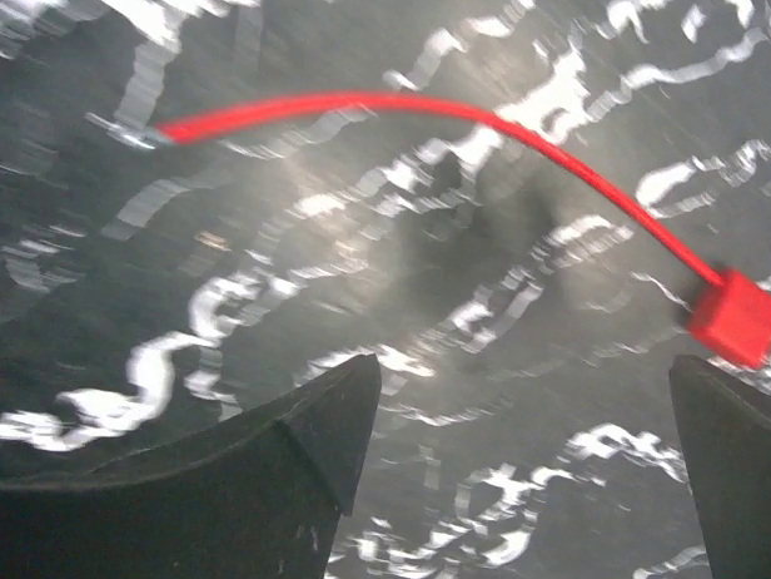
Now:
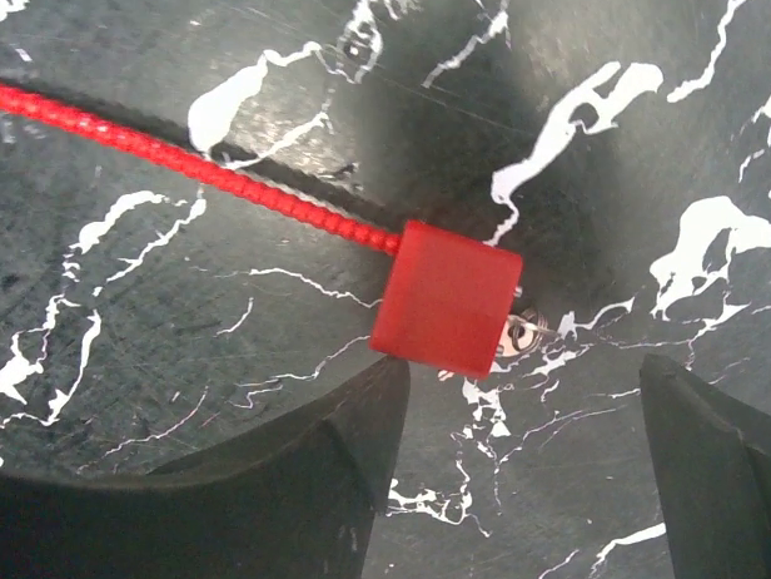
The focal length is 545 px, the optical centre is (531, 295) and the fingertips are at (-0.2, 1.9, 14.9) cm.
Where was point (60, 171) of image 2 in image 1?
[562, 192]
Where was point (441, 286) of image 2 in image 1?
[738, 308]
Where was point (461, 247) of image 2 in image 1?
[752, 287]
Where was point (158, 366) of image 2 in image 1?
[557, 326]
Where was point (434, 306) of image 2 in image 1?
[733, 320]
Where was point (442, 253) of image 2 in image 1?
[741, 289]
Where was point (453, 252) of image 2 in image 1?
[747, 289]
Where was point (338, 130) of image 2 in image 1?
[714, 208]
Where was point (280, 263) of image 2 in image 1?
[653, 276]
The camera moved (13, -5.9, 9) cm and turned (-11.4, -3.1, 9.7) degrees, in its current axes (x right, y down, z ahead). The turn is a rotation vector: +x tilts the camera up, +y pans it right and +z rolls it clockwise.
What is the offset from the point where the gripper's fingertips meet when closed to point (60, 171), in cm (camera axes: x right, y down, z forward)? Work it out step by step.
In image 1: (562, 192)
Lens distortion: small
Without the rotation = (562, 192) rotated by (11.4, 3.1, -9.7) degrees = (566, 67)
Parallax in x = 566 - 60 = 506 px
Pixels from centre = 566 - 531 = 35 px
Depth = (focal length * move right - pixels from centre * move ahead) / parallax = (545 * 13 - 35 * 9) / 506 = (7085 - 315) / 506 = 6770 / 506 = 13.4 cm
Right of the camera: about -11.8 cm
Down from the camera: about -3.1 cm
From the fingertips = (right, down, depth) - fingertips = (-11.8, -3.1, 13.4) - (-0.2, 1.9, 14.9) = (-11.6, -5.0, -1.5) cm
Would closing now pinch that exact spot? no
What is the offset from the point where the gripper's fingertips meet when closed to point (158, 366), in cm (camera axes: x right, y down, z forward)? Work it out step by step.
In image 1: (557, 326)
Lens distortion: small
Without the rotation = (557, 326) rotated by (11.4, 3.1, -9.7) degrees = (583, 210)
Parallax in x = 583 - 158 = 425 px
Pixels from centre = 583 - 531 = 52 px
Depth = (focal length * move right - pixels from centre * move ahead) / parallax = (545 * 13 - 52 * 9) / 425 = (7085 - 468) / 425 = 6617 / 425 = 15.6 cm
Right of the camera = (x - centre x) * depth / focal length = (158 - 531) * 15.6 / 545 = -10.7 cm
Down from the camera = (y - centre y) * depth / focal length = (366 - 295) * 15.6 / 545 = 2.0 cm
From the fingertips = (right, down, depth) - fingertips = (-10.7, 2.0, 15.6) - (-0.2, 1.9, 14.9) = (-10.5, 0.1, 0.7) cm
Would closing now pinch that exact spot? no
